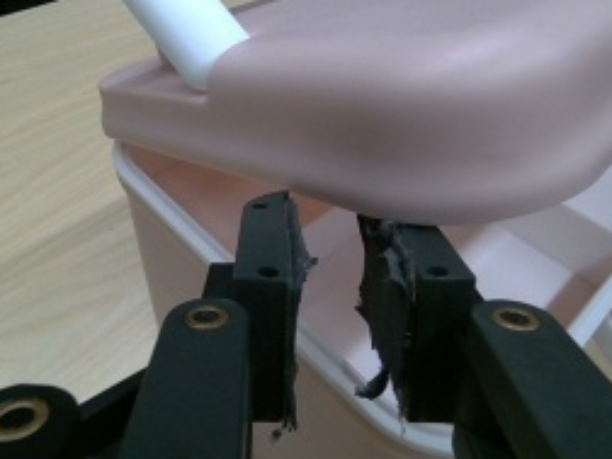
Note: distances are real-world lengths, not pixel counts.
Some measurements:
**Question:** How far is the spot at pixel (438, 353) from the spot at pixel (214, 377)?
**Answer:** Approximately 1.4 inches.

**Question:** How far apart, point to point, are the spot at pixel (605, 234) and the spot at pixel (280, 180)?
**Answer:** Approximately 5.1 inches.

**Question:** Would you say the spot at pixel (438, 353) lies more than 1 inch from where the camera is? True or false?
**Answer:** True.

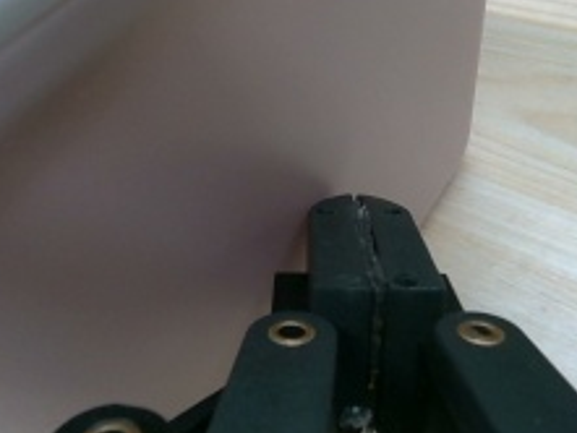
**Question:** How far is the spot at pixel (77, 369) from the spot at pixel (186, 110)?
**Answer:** Approximately 1.5 inches.

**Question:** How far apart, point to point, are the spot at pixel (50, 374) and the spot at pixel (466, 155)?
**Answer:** Approximately 6.0 inches.

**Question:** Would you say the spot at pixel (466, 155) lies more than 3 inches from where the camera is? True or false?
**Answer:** True.

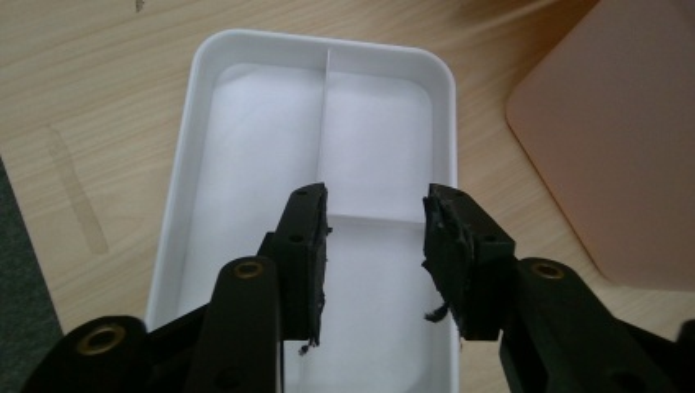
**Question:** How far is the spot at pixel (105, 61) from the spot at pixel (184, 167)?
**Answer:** Approximately 4.1 inches.

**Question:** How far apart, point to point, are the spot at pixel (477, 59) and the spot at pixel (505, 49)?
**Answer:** Approximately 1.0 inches.

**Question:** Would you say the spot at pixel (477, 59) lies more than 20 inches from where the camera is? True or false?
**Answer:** False.

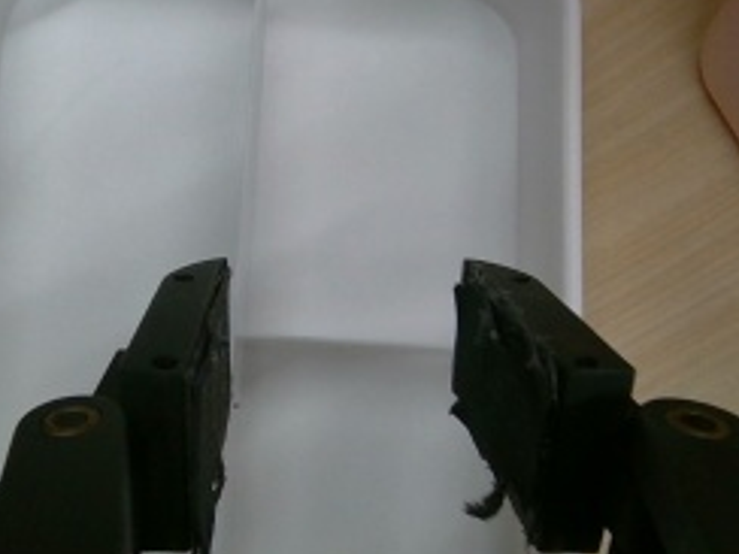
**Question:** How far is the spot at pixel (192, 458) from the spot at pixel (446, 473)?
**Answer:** Approximately 4.4 inches.

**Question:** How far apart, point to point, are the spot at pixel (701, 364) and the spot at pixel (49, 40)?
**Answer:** Approximately 7.9 inches.

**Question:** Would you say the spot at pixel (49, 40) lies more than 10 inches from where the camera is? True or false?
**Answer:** False.

